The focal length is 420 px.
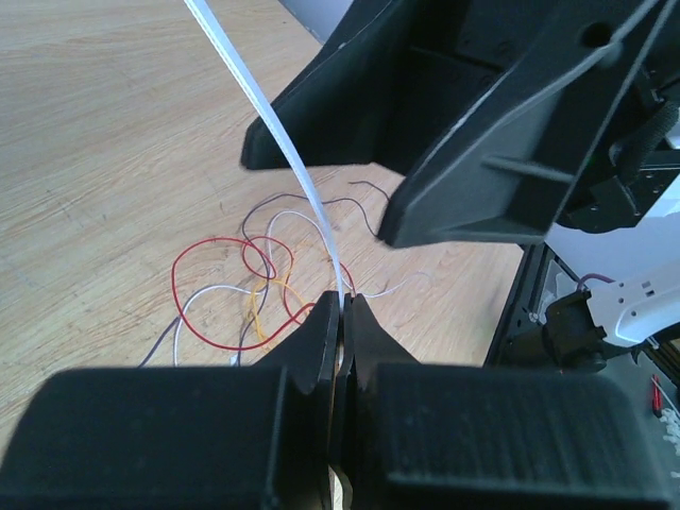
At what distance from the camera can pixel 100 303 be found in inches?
13.82

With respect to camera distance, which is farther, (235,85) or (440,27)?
(235,85)

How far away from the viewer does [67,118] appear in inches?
16.38

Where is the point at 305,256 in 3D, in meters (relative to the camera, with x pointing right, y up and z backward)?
(-0.041, 0.000, -0.492)

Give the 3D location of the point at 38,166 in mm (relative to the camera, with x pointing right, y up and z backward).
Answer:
(-278, 83, -379)

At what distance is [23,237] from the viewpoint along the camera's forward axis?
1.130 feet

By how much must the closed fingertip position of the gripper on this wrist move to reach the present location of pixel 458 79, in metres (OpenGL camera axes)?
(0.050, 0.084, -0.004)

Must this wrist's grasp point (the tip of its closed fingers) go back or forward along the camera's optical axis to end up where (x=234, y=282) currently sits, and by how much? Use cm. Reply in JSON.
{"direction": "forward", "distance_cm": 27.7}

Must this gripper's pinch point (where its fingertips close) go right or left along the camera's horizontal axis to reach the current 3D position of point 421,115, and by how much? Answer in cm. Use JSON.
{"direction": "right", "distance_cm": 3.9}

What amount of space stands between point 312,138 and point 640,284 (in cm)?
43.9

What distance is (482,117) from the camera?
0.349 ft

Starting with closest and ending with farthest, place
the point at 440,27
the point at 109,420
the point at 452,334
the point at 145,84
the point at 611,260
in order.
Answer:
the point at 109,420, the point at 440,27, the point at 145,84, the point at 452,334, the point at 611,260

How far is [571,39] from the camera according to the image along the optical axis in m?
0.108

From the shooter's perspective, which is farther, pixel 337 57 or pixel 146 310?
pixel 146 310

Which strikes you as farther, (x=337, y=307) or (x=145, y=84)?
(x=145, y=84)

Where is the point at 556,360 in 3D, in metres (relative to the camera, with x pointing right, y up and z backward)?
(0.270, -0.131, -0.516)

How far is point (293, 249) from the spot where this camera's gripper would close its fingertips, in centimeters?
34.3

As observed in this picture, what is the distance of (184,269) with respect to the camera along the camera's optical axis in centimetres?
40.6

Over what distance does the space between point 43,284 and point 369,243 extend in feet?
1.187

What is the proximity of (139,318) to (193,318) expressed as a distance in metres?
0.047

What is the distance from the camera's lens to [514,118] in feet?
0.359

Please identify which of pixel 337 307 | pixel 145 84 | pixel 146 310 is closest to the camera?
pixel 337 307

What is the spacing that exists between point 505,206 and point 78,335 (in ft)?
1.110

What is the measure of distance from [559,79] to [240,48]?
2.001 ft

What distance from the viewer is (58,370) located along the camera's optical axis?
31.4cm

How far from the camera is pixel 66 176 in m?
0.387

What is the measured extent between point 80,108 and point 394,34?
411mm
